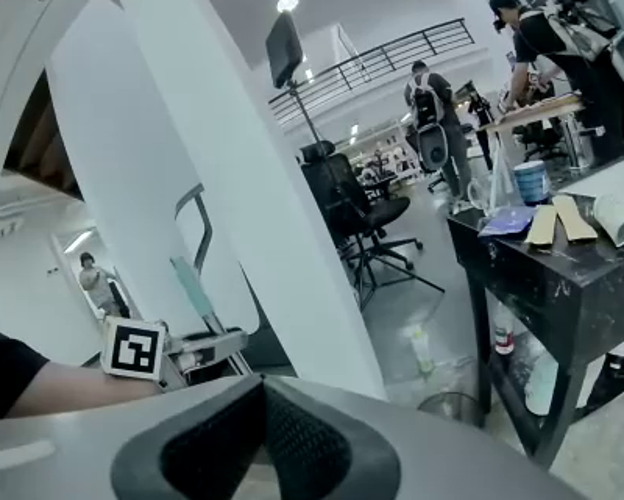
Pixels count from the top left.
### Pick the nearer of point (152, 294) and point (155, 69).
point (155, 69)

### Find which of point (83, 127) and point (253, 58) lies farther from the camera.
point (253, 58)

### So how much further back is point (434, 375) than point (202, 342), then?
0.554 metres

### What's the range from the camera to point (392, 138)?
5.342 metres

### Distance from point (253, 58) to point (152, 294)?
6.127 metres

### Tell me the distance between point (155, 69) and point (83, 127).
0.953 metres

